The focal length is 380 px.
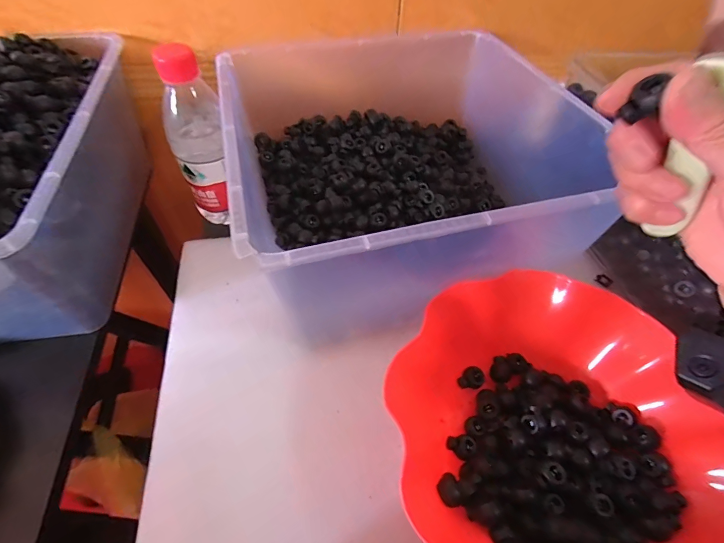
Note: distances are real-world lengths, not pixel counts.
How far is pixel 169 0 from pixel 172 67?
13.0 cm

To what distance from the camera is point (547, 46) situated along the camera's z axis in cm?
48.3

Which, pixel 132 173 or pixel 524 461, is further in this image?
pixel 132 173

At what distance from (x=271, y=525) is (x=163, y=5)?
479 mm

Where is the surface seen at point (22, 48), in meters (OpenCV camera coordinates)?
(-0.324, -0.213, 0.362)

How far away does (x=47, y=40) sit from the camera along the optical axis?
1.257 ft

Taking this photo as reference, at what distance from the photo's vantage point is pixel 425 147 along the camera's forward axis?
1.478ft

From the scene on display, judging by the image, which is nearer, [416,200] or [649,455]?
[649,455]

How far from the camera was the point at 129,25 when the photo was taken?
1.285 feet

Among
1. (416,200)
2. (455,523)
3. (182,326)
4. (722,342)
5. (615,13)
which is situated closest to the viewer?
(722,342)

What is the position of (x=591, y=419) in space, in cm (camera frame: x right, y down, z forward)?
(17.6, 11.3, 29.0)

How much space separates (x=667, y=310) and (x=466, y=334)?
17.8 cm

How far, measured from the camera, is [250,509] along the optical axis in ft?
0.88

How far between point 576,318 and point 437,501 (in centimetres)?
18.2

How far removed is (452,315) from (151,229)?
0.44 m

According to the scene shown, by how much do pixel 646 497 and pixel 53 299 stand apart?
0.45m

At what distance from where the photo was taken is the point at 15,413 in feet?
1.07

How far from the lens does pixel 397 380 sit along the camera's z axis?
264 mm

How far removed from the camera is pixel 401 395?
0.27m

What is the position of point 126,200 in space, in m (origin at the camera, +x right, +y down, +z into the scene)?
(-0.258, -0.078, 0.415)

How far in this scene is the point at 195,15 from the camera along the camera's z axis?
15.37 inches

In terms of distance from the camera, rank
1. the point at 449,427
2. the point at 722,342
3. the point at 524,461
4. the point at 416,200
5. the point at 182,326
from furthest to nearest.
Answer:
the point at 416,200 > the point at 182,326 > the point at 449,427 > the point at 524,461 > the point at 722,342

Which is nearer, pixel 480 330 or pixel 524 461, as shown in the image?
pixel 524 461
